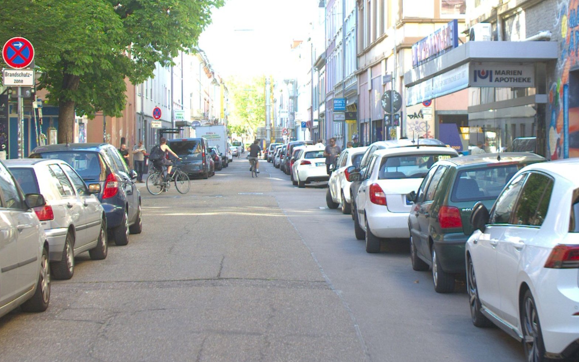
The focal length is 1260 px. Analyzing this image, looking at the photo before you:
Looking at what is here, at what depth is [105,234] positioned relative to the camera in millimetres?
16339

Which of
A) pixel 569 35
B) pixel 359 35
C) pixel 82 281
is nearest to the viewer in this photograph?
pixel 82 281

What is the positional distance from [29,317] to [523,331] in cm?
456

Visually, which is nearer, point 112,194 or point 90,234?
point 90,234

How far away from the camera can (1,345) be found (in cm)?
899

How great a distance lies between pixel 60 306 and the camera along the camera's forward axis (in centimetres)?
1193

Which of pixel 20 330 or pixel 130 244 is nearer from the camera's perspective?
pixel 20 330

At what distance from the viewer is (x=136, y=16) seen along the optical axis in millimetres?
39952

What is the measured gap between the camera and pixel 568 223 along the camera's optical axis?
319 inches

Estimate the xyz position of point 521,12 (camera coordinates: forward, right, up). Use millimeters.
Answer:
(27150, 4978, 3587)

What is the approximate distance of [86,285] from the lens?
13891 mm

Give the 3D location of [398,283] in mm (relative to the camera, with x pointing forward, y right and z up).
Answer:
(14115, 1214, -1137)

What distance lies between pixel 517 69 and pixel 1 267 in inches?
644

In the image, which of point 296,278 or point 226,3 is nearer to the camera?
point 296,278

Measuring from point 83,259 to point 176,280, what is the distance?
124 centimetres

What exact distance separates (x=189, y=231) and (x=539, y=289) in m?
13.7

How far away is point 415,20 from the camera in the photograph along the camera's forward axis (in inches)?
1794

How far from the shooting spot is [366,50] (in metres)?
68.4

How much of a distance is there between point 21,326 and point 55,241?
1.33 m

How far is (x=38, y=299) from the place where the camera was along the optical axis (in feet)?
36.7

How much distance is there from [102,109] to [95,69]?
8.39 meters

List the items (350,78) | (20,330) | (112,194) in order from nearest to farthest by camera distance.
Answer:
(20,330) < (112,194) < (350,78)

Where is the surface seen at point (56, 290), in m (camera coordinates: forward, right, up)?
(11.74, -2.17, -1.01)
